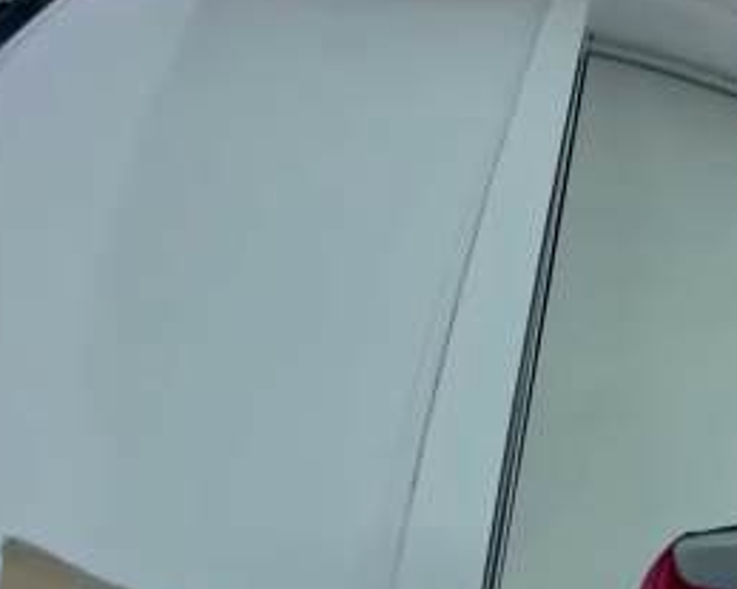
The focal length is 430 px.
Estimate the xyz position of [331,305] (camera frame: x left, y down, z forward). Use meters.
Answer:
(0.051, 0.015, 0.635)

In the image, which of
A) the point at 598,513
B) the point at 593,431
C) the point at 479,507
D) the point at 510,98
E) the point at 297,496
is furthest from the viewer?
the point at 510,98

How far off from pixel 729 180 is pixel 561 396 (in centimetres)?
81.6

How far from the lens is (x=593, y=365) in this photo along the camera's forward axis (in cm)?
69.2

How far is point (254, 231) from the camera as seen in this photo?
29.52 inches

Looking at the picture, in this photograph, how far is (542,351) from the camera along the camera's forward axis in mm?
729

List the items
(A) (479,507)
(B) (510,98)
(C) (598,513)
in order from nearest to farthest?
(A) (479,507), (C) (598,513), (B) (510,98)

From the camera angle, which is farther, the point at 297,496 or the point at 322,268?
the point at 322,268

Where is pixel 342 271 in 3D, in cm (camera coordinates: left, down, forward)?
(3.7, -3.3, 66.5)

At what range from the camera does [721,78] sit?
110.9 cm

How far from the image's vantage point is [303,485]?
1.646 feet

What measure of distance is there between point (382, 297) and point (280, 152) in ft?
1.300

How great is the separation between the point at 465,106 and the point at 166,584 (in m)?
0.907

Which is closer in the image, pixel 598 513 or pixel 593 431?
pixel 598 513

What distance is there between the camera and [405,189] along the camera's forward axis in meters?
0.736

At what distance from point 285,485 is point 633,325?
2.183ft

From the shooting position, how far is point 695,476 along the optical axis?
1.749ft

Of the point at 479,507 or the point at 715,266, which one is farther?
the point at 715,266

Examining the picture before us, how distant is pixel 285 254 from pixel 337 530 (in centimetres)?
41.3

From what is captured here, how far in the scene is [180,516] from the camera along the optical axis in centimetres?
51.9

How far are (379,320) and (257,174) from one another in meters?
0.397

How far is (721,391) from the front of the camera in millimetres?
604

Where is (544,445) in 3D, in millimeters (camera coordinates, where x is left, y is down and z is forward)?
(-280, 243, 633)
